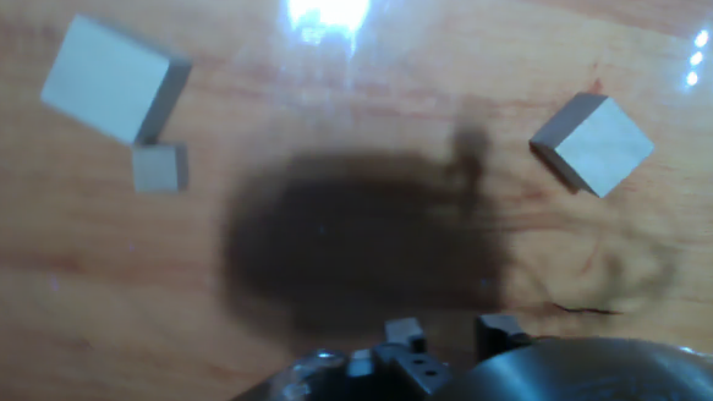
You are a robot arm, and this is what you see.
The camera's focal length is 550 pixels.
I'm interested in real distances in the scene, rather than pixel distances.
1. Please determine how far apart point (153,31) and point (294,113) are. Roughly is fine. Answer in a sentence.
Going straight from point (153,31) to point (294,113) covers 11 cm.
2. distance point (482,4) and point (303,17)
Roughly is fine. Answer in a sentence.
Between point (482,4) and point (303,17), the distance is 13 cm.
3. How far away does point (153,31) sit from the point where this was shot? Roughly is fine. Answer in a sentence.
Along the camera's viewing axis, point (153,31) is 38 cm out.
4. Point (689,111) — depth? Roughly is fine. Answer in a sentence.
The z-distance from the camera to point (689,111) is 42 cm.
5. what depth is point (203,193) at
Roughly is fine. Answer in a sentence.
Measured from the camera, point (203,193) is 41 cm away.
